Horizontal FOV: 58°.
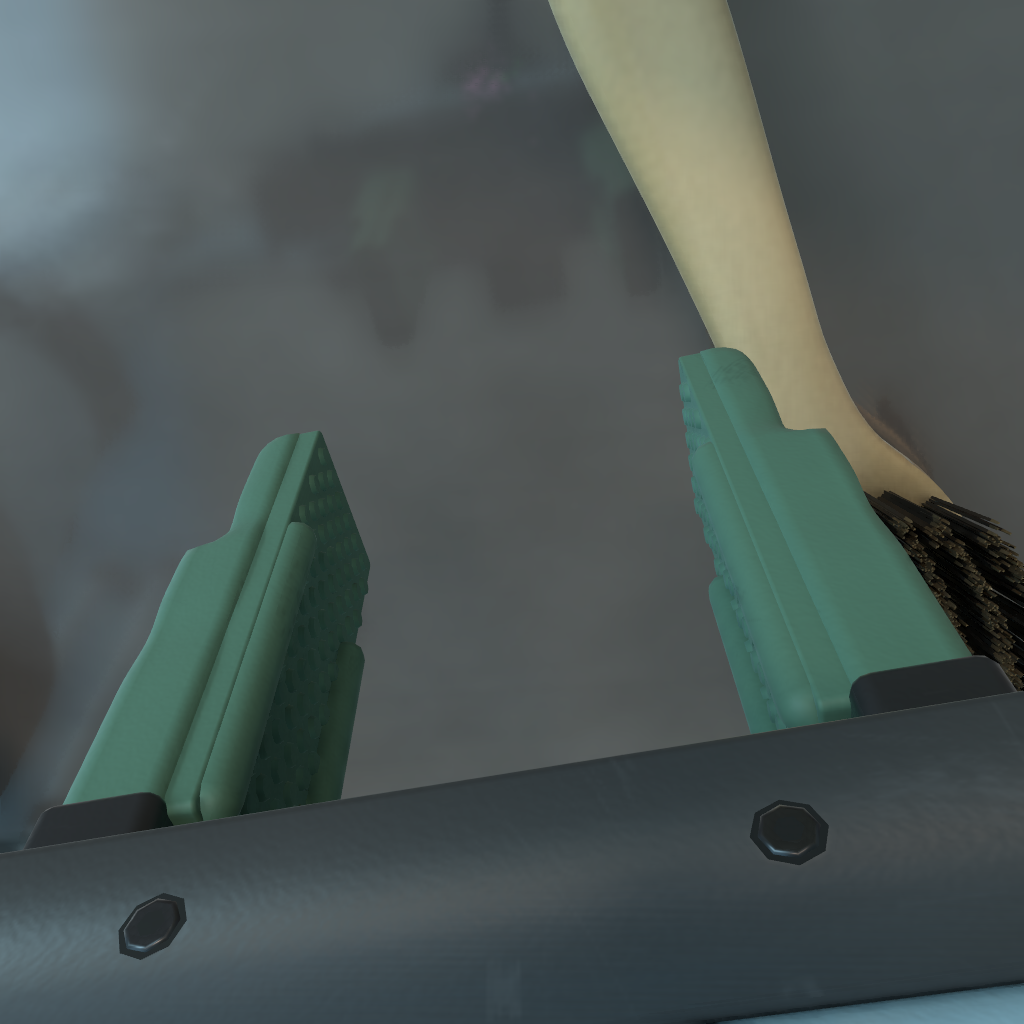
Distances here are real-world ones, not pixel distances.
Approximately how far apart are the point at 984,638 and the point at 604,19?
14.9 cm

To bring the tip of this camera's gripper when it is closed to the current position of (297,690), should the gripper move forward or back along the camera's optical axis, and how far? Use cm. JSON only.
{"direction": "back", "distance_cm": 3.6}

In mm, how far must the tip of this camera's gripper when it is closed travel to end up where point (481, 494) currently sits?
61

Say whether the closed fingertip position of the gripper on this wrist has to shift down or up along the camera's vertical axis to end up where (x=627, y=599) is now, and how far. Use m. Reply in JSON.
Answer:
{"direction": "down", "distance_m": 0.029}

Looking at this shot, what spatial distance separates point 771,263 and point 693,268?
0.014 meters

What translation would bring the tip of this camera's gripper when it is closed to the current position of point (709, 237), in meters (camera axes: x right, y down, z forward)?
(0.034, -0.041, 0.010)

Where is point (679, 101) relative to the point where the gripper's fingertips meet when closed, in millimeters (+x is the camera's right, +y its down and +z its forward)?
(27, -60, -2)

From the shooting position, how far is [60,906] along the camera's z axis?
67 mm

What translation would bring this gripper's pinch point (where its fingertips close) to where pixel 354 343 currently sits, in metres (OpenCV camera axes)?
(-0.033, -0.028, 0.040)

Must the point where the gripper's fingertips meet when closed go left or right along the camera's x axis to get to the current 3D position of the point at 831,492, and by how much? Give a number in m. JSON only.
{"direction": "right", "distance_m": 0.036}

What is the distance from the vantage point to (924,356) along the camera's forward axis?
197mm

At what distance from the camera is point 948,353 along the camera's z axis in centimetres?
19.6

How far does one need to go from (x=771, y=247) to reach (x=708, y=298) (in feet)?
0.045

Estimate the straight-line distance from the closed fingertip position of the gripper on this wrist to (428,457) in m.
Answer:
0.058

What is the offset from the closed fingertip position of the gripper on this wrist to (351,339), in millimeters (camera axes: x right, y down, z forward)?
(-34, -28, 39)

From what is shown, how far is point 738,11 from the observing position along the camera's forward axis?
16.0 centimetres

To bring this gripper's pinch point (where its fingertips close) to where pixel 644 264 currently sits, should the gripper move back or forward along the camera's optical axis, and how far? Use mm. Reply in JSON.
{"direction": "forward", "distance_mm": 31}

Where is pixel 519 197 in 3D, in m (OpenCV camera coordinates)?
(0.001, -0.060, 0.177)

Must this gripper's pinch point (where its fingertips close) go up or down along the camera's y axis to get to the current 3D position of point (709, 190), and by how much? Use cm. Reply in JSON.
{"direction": "up", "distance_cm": 4.8}

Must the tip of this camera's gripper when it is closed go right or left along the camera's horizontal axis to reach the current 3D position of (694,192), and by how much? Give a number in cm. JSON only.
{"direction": "right", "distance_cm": 3.1}
